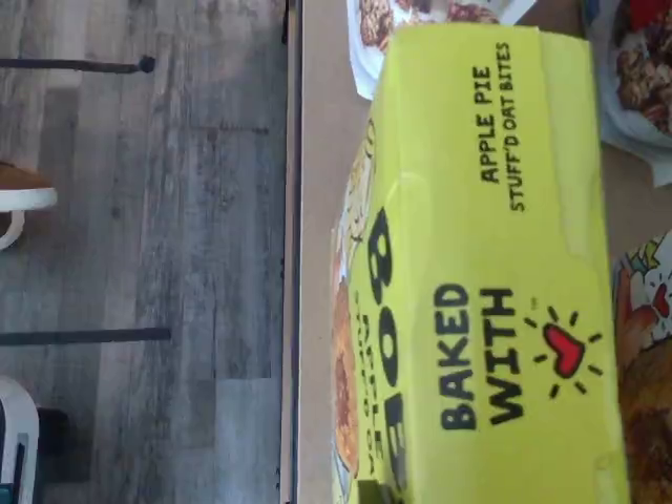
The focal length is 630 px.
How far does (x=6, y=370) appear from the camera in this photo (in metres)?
0.907

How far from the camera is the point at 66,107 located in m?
1.028

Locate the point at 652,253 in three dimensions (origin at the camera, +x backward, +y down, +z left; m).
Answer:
(-0.236, -0.004, -0.114)

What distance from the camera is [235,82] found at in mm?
1074

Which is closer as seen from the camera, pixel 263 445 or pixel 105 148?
pixel 263 445

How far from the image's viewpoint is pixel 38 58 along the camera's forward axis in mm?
1046

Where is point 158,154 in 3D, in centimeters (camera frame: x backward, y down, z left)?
(-102.3, -17.5, 30.1)

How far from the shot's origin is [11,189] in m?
0.832

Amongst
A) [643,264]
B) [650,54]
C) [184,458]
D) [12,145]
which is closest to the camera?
[643,264]

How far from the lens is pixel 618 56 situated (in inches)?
11.67

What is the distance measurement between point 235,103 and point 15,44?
0.373 metres

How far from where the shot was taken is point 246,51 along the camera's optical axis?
1.093 metres

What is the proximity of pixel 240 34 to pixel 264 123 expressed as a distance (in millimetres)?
174

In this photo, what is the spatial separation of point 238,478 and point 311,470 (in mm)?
693

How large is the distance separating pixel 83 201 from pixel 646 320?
0.921 meters

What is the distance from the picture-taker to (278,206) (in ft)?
3.356

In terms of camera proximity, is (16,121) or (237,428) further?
(16,121)

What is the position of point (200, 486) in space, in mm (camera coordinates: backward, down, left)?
(-894, 313, 203)

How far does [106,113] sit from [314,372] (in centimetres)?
89.5

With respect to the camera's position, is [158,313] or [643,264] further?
[158,313]

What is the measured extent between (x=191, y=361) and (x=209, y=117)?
15.89 inches

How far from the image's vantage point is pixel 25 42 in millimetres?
1052

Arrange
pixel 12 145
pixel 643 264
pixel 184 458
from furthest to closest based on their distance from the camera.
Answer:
pixel 12 145 > pixel 184 458 > pixel 643 264
